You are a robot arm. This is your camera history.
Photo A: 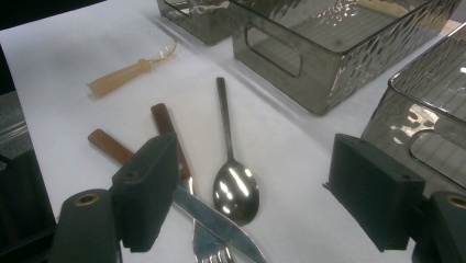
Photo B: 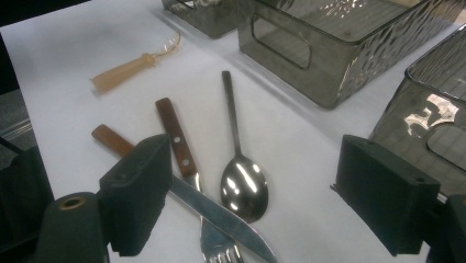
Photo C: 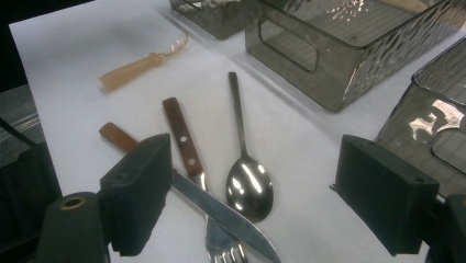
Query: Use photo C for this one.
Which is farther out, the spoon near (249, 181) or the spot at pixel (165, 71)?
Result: The spot at pixel (165, 71) is more distant.
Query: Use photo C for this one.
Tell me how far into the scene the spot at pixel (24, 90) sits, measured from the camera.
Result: Around 49.8 inches.
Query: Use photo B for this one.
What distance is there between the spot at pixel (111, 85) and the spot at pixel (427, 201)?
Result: The distance is about 12.0 inches.
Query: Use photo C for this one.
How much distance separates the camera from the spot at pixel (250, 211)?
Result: Looks like 7.1 inches.
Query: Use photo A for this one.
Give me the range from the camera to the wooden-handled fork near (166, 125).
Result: 9.5 inches, roughly.
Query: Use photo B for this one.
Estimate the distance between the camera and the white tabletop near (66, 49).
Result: Approximately 13.6 inches.
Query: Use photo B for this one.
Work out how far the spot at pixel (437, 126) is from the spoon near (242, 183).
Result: I'd say 5.4 inches.
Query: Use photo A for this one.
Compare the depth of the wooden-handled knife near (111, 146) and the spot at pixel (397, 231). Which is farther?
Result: The wooden-handled knife near (111, 146) is deeper.
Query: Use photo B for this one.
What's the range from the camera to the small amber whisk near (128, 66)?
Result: 11.7 inches from the camera.
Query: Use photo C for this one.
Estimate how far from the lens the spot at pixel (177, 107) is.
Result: That's 9.8 inches.
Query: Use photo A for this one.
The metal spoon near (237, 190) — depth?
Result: It's roughly 7.6 inches from the lens.
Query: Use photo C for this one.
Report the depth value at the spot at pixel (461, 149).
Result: It's 6.5 inches away.
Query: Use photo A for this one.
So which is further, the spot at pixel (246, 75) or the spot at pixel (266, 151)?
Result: I think the spot at pixel (246, 75).
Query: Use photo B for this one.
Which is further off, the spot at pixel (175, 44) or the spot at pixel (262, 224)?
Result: The spot at pixel (175, 44) is the farther one.
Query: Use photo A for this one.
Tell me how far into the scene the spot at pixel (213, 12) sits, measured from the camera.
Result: Its depth is about 12.3 inches.
